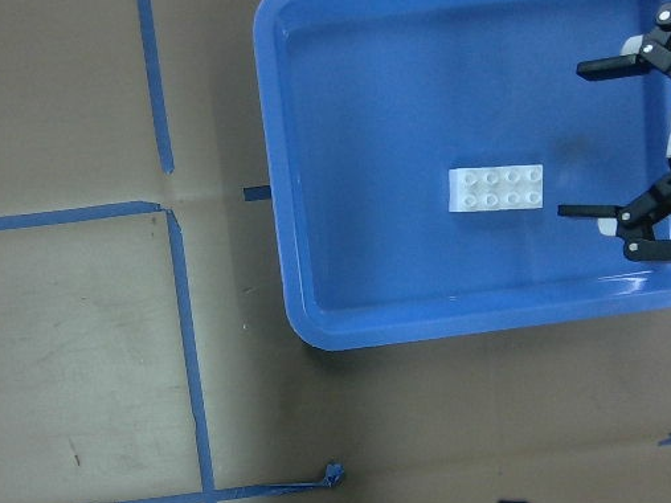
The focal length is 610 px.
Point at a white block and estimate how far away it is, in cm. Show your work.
Position in the image: (485, 187)
Edge pixels: (451, 190), (542, 186)
Span in pixels = √((542 - 451)² + (190 - 186)²) = 91 px
True span ≈ 6.8 cm
Distance = focal length × true span / span in pixels = 610 × 6.8 / 91 = 45.6 cm
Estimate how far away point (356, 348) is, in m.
0.490
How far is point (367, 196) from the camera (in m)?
0.474
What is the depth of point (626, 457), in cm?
50.9
